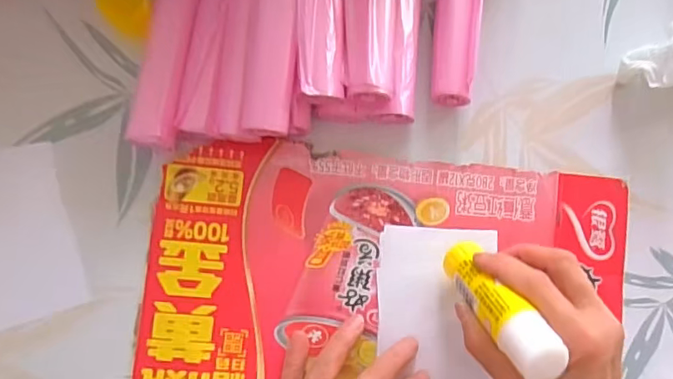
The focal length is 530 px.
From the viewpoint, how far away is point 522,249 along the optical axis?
30.9 cm

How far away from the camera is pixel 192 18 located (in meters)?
0.376

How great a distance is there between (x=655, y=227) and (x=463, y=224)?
14.5 cm

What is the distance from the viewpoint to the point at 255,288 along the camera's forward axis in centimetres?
36.3

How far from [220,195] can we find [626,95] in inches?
11.80

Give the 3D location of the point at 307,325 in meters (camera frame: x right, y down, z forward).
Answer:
(-0.018, 0.091, 0.358)

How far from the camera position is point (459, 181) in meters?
0.366

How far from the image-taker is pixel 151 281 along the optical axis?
36.8cm

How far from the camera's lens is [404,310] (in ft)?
1.170

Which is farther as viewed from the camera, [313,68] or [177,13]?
[177,13]

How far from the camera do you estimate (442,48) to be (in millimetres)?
369

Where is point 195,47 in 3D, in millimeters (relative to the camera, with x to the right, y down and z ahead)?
(-87, -90, 372)

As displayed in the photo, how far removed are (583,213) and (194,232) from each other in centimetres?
26.7

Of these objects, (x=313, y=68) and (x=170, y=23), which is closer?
(x=313, y=68)

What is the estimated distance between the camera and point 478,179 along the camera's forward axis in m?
0.366

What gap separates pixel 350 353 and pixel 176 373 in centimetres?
11.1

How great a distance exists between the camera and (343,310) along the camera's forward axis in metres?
0.359

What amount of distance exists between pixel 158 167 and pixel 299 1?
0.144 m

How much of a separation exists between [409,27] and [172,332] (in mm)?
257

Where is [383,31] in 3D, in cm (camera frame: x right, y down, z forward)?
(3.2, -10.2, 35.2)

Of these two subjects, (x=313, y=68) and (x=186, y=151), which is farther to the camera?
(x=186, y=151)
